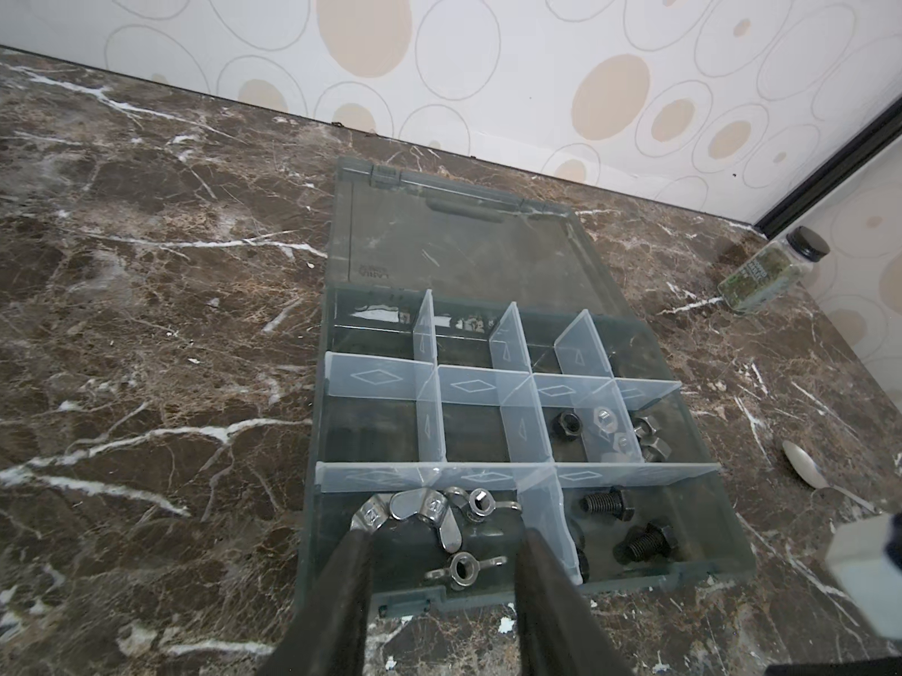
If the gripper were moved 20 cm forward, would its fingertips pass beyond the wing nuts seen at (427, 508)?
yes
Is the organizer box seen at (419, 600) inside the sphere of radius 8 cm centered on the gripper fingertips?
no
